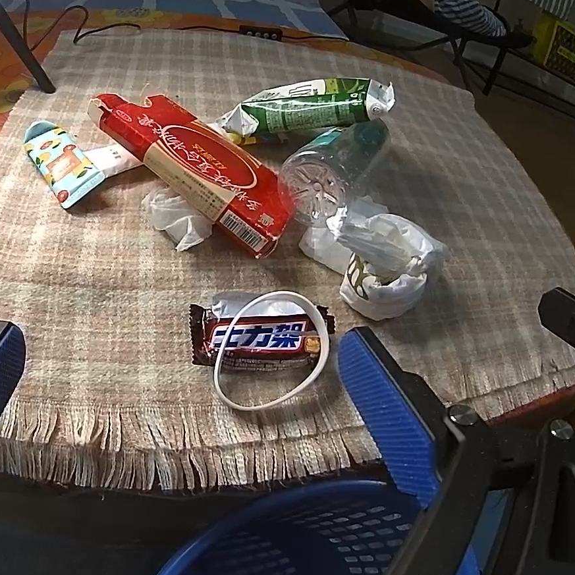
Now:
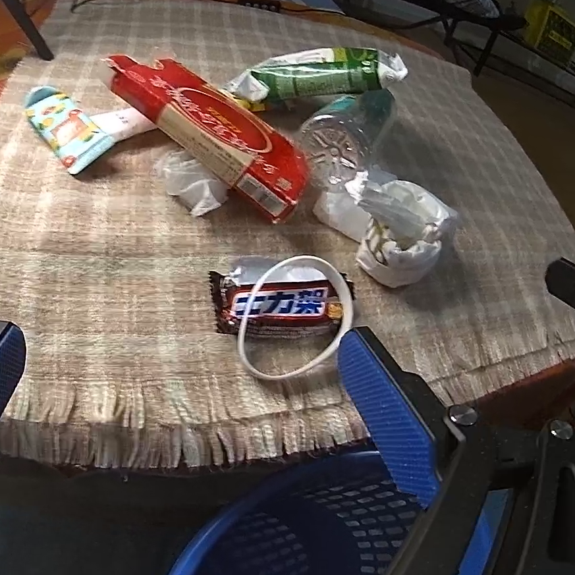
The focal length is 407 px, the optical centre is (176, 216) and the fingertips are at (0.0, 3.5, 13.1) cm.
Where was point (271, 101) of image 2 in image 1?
[261, 135]
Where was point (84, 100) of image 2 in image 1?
[81, 134]
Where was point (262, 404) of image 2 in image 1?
[235, 433]
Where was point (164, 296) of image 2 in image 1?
[146, 328]
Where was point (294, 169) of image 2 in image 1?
[277, 205]
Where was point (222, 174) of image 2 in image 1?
[205, 211]
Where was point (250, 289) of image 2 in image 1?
[229, 322]
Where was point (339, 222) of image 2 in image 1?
[323, 257]
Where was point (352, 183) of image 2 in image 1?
[332, 219]
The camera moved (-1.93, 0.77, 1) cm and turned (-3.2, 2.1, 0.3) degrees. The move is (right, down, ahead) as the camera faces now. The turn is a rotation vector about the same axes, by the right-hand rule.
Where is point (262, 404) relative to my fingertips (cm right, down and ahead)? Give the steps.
Same point in image 1: (235, 433)
Lens distortion: large, but it has little effect on this depth
With the camera's turn undone = (235, 433) rotated by (3.2, -2.1, -0.3) degrees = (219, 403)
Shift in x = 219 - 262 = -43 px
Pixels from centre = 219 - 176 = 43 px
Depth = (focal length * move right - pixels from centre * move ahead) / shift = (407 * (-1.93) - 43 * 1) / (-43) = (-785.51 - 43) / (-43) = -828.51 / (-43) = 19.3 cm
Right of the camera ≈ 4.5 cm
Down from the camera ≈ 9.8 cm
Offset = (right, down, depth) - fingertips = (4.5, 9.8, 19.3) - (0.0, 3.5, 13.1) = (4.5, 6.3, 6.2) cm
Between the fingers? no
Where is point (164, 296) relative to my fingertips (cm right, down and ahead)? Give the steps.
Same point in image 1: (146, 328)
Lens distortion: small
With the camera's turn undone = (146, 328) rotated by (3.2, -2.1, -0.3) degrees = (132, 304)
Shift in x = 132 - 164 = -32 px
Pixels from centre = 132 - 176 = -44 px
Depth = (focal length * move right - pixels from centre * move ahead) / shift = (407 * (-1.93) - (-44) * 1) / (-32) = (-785.51 - (-44)) / (-32) = -741.51 / (-32) = 23.2 cm
Right of the camera = (x - centre x) * depth / focal length = (164 - 176) * 23.2 / 407 = -0.7 cm
Down from the camera = (y - centre y) * depth / focal length = (296 - 216) * 23.2 / 407 = 4.6 cm
Offset = (right, down, depth) - fingertips = (-0.7, 4.6, 23.2) - (0.0, 3.5, 13.1) = (-0.7, 1.1, 10.1) cm
Between the fingers? no
